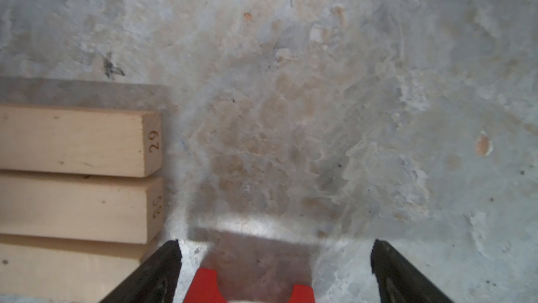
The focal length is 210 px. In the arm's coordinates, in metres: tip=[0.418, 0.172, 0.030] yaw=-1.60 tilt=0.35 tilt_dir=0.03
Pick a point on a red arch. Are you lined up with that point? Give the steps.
Red arch: pixel (206, 288)
Where the gripper would land: (273, 236)
Error right in the image ≈ -0.031 m
Error up in the image ≈ -0.018 m
Image right, in the arm's axes = (cos(yaw), sin(yaw)) = (cos(-1.60), sin(-1.60)) = (-0.029, -1.000)
Image up, in the arm's axes = (-sin(yaw), cos(yaw)) = (1.000, -0.029)
Move = error right * image right + error up * image up = -0.031 * (-0.029, -1.000) + (-0.018) * (1.000, -0.029) = (-0.017, 0.032) m
New position = tip + move = (0.418, 0.172) + (-0.017, 0.032) = (0.401, 0.204) m
Length of the move = sqrt((-0.017)^2 + 0.032^2) = 0.036 m
Lined up (within 0.02 m)? 0.036 >= 0.02, so no
